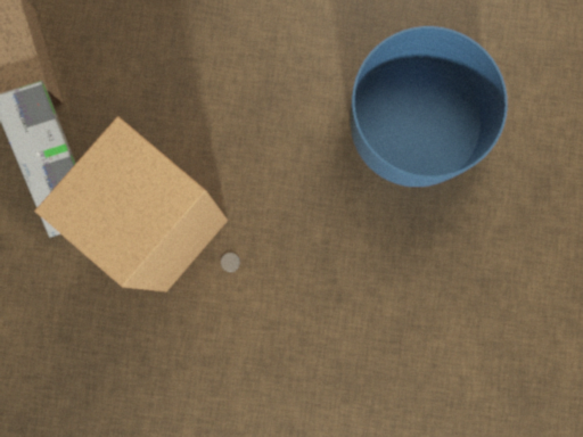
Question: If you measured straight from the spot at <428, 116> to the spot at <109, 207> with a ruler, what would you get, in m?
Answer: ~0.350m

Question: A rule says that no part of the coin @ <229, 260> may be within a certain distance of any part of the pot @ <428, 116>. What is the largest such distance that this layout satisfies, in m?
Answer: ~0.152m

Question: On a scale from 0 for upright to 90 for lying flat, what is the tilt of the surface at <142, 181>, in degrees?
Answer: ~90 deg

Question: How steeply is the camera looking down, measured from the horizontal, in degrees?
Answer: ~84 deg

